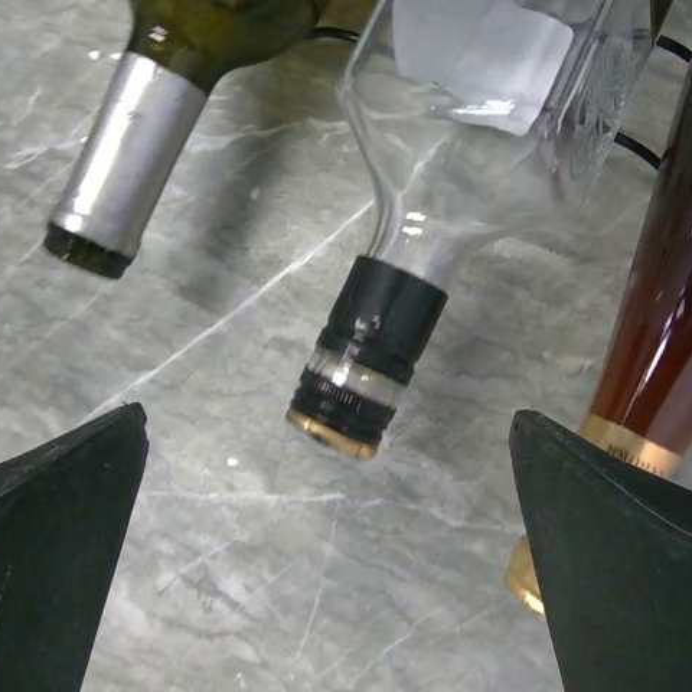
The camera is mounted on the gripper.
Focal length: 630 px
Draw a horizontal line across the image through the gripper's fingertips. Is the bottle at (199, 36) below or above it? above
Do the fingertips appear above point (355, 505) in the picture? yes
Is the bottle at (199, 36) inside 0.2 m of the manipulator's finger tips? yes
